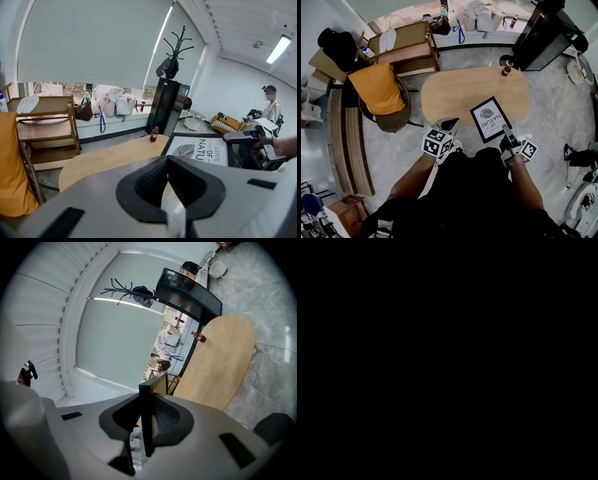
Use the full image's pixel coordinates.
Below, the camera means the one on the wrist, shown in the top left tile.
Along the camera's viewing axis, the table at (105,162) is 0.56 m out.
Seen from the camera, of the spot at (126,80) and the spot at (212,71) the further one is the spot at (212,71).
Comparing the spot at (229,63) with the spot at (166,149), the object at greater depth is the spot at (229,63).
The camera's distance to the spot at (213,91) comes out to 2.66 m.
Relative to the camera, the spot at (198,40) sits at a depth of 1.55 m.
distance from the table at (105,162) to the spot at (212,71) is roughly 3.85 m
